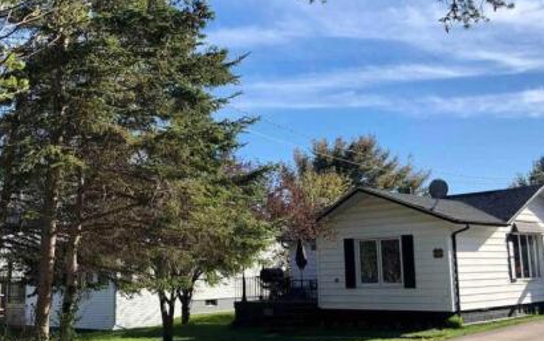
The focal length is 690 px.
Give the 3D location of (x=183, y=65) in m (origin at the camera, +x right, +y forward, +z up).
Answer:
(-1.51, 11.76, 1.80)

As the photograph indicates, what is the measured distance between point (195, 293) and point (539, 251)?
13726 millimetres

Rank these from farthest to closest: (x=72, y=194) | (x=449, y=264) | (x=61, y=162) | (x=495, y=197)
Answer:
(x=495, y=197)
(x=449, y=264)
(x=72, y=194)
(x=61, y=162)

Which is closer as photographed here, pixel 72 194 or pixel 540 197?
pixel 72 194

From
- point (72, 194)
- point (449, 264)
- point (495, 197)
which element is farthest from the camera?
point (495, 197)

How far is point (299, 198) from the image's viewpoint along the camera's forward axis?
25871mm

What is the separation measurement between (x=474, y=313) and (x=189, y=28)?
13.2 metres

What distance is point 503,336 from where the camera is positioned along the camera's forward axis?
53.0 feet

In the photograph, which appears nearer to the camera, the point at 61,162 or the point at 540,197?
the point at 61,162

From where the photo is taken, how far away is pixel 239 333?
2152cm

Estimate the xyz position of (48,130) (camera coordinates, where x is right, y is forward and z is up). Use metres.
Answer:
(-3.06, 9.44, 0.55)

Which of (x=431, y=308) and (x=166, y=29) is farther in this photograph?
(x=431, y=308)

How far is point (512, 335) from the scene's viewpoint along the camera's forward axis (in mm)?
16309

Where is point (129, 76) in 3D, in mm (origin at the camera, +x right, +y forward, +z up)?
(-2041, 9813, 1348)

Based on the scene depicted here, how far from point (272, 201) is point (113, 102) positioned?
616 inches

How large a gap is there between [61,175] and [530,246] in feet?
61.0

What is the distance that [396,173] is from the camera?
167 feet

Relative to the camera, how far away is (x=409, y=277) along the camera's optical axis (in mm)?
20312

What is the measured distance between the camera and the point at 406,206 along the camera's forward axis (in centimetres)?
2036

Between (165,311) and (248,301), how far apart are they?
568cm

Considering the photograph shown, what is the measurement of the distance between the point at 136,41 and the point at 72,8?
308cm

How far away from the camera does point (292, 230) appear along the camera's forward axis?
23.7 meters

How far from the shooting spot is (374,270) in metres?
21.5
